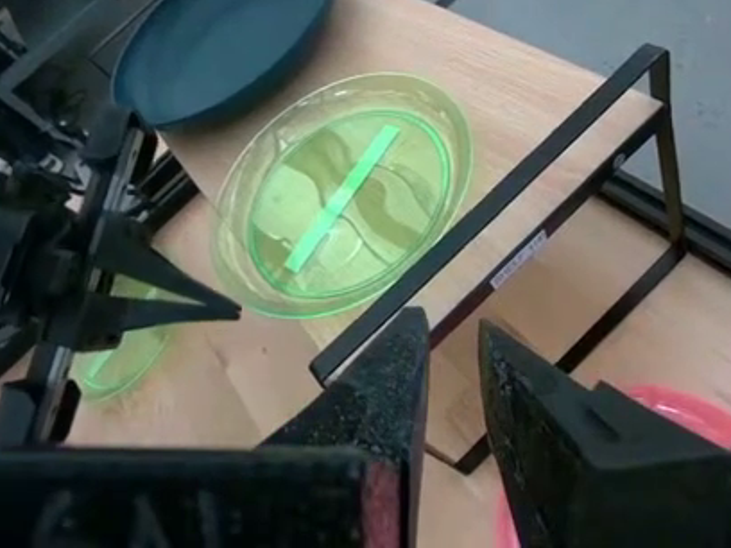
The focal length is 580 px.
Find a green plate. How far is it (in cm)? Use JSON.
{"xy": [346, 179], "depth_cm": 32.7}
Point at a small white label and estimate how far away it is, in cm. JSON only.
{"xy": [538, 240], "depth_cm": 26.6}
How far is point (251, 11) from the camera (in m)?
0.451
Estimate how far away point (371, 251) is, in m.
0.292
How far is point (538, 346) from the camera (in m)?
0.383
